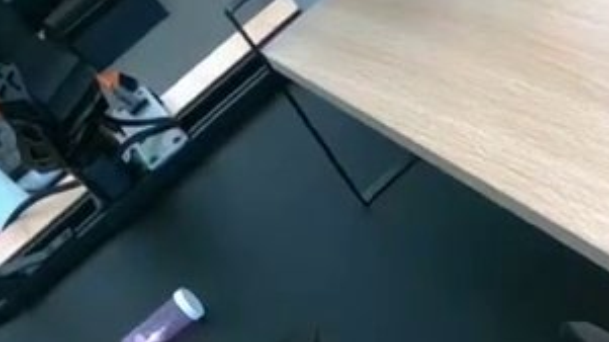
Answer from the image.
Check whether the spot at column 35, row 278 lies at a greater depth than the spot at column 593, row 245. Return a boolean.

True

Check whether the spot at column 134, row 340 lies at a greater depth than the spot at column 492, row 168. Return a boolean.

True

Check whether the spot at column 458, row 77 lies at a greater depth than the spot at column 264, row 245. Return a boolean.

False

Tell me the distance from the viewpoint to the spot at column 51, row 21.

Roughly 3869 millimeters from the viewpoint.

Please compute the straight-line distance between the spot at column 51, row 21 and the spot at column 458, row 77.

About 3932 millimeters, straight-line.

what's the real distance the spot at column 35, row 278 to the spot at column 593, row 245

592 millimeters or so.

